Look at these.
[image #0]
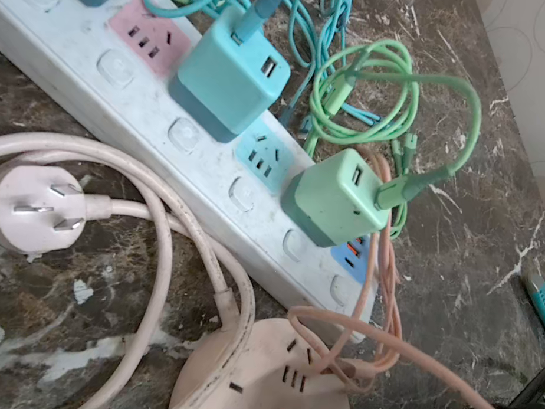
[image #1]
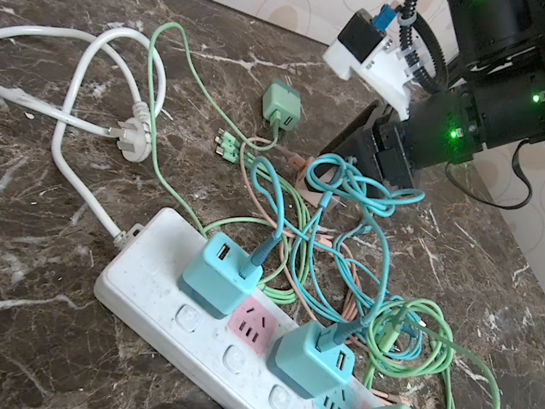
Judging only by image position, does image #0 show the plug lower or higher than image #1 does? higher
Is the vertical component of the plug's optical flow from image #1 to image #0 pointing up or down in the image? up
